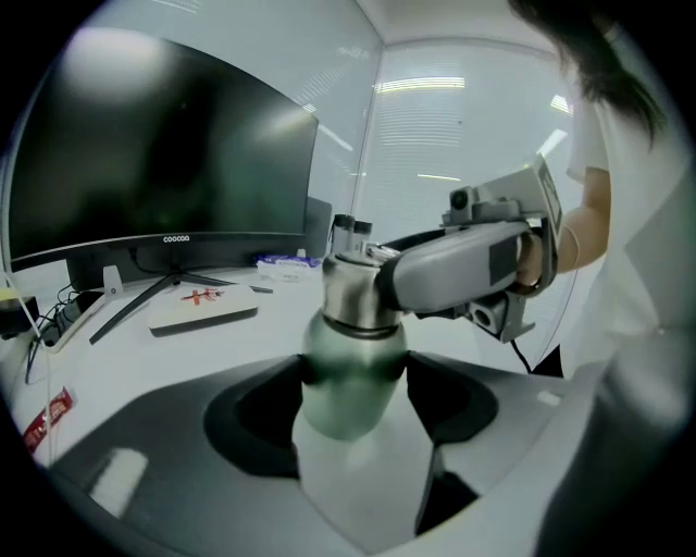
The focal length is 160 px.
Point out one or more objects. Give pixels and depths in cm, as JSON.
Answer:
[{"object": "lid", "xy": [349, 289], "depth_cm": 6.5}]

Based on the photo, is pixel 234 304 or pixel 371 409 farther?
pixel 234 304

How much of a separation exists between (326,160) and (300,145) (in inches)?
12.53

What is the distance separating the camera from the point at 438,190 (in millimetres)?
649

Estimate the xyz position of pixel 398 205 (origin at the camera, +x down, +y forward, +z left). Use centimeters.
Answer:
(-34.8, 75.8, -23.7)

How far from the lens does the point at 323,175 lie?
63.7 centimetres

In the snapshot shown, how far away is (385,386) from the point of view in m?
0.072

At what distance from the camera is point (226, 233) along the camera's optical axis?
0.265m

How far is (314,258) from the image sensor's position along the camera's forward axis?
2.220ft

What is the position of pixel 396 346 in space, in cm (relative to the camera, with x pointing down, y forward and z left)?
(3.4, 7.3, -2.2)

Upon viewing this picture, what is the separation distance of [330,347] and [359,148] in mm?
1013

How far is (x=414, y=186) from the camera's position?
2.300 feet

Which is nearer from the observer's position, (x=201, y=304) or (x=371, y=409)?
(x=371, y=409)

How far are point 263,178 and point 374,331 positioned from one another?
38.5 cm

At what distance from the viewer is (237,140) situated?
22.1 cm

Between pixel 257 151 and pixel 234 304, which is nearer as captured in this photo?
pixel 234 304

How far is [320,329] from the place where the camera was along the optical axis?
73 mm

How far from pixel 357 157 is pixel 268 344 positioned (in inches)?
37.44
